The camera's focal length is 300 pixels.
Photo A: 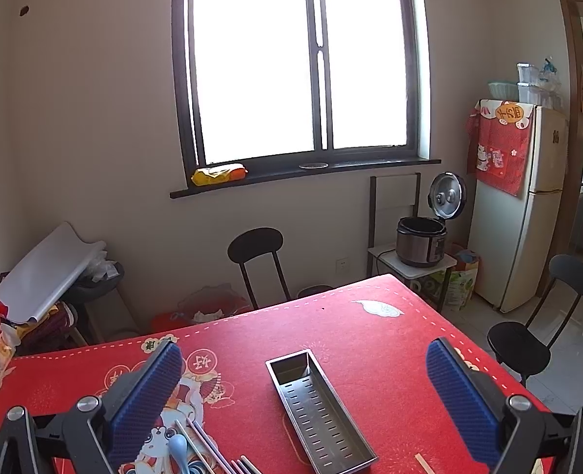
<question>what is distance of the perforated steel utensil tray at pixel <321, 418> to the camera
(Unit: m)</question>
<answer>approx. 0.47 m</answer>
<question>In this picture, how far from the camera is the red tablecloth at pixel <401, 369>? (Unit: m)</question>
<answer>approx. 0.56 m</answer>
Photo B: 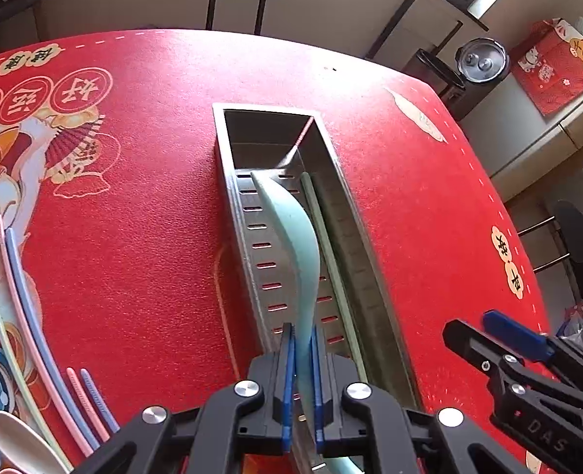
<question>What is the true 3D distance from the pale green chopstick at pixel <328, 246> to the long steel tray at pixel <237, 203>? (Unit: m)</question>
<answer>approx. 0.09 m</answer>
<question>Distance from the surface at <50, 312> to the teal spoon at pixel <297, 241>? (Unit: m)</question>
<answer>approx. 0.17 m</answer>
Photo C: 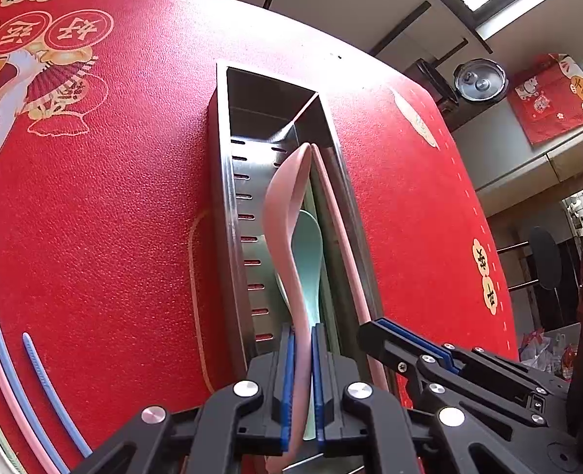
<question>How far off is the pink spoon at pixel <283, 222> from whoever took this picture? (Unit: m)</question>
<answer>approx. 0.12 m</answer>
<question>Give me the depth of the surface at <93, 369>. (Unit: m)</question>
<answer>approx. 0.12 m</answer>
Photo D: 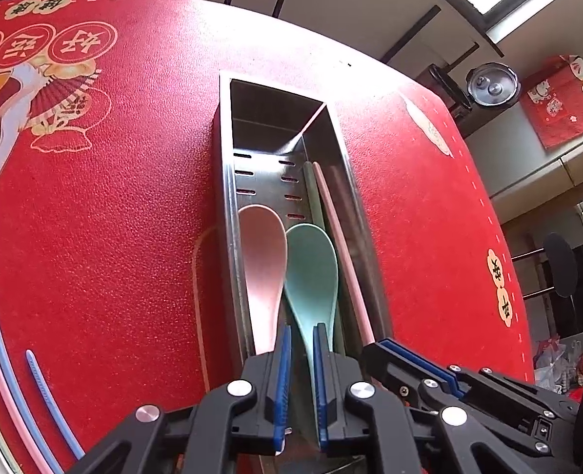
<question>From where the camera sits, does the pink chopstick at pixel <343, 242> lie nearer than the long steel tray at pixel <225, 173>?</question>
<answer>no</answer>
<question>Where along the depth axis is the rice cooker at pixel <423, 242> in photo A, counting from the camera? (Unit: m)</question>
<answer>approx. 1.42 m</answer>
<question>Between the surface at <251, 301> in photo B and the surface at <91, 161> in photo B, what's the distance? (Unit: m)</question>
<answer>approx. 0.18 m</answer>
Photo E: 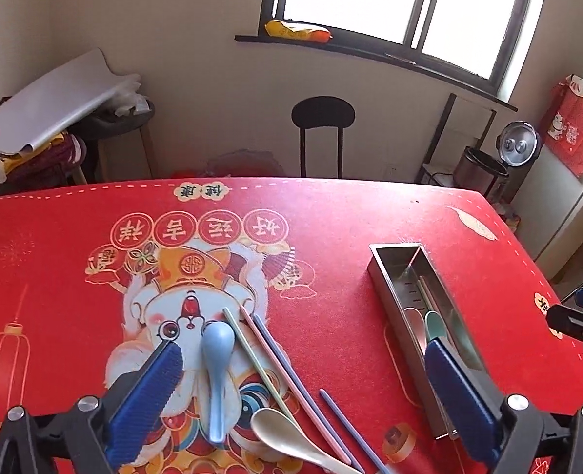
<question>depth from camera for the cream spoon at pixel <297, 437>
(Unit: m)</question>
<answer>approx. 0.25 m</answer>
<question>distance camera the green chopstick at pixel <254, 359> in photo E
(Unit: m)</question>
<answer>approx. 0.31 m</answer>
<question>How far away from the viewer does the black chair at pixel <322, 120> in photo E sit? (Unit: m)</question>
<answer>approx. 0.99 m</answer>
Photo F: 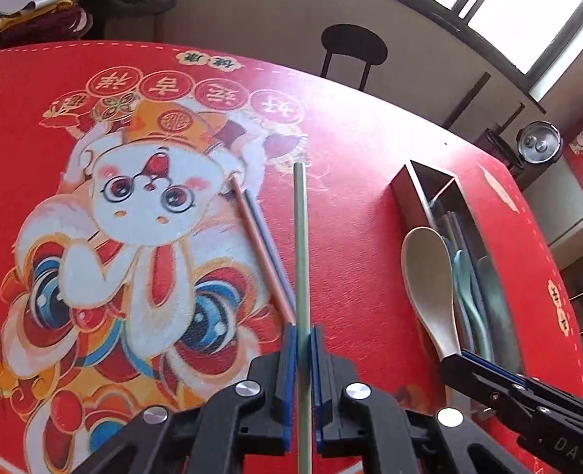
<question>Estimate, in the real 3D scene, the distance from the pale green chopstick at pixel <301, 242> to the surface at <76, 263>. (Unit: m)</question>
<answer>approx. 0.16 m</answer>
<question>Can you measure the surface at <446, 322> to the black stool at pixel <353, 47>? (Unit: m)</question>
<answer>approx. 0.92 m</answer>
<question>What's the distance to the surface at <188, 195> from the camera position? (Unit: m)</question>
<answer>approx. 0.24 m</answer>
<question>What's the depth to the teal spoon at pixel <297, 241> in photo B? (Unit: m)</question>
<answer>approx. 0.11 m</answer>
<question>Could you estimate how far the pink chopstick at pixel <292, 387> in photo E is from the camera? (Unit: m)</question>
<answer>approx. 0.29 m</answer>
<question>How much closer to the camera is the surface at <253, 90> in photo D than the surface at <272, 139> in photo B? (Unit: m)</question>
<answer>0.06 m</answer>
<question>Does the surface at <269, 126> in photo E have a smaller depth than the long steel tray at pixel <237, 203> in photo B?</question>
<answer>no</answer>
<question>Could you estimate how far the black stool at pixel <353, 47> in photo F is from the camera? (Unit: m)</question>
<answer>approx. 0.80 m</answer>
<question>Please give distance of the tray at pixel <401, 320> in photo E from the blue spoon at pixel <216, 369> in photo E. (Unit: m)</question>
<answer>approx. 0.23 m</answer>
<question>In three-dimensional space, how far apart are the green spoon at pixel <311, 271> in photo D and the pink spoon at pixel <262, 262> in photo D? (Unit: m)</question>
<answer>approx. 0.04 m</answer>
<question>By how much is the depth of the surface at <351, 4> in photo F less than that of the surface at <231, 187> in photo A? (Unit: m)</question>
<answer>0.51 m</answer>
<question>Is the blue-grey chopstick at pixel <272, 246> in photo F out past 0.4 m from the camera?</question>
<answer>no</answer>
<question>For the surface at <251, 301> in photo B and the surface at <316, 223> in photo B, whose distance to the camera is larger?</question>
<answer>the surface at <316, 223> in photo B</answer>
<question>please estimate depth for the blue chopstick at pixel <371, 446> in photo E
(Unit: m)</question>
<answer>approx. 0.25 m</answer>
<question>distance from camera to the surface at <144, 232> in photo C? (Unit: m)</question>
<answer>approx. 0.16 m</answer>
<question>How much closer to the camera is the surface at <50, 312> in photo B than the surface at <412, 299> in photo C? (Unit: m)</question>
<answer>0.12 m</answer>
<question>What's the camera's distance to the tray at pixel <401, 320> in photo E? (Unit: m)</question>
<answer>approx. 0.35 m</answer>
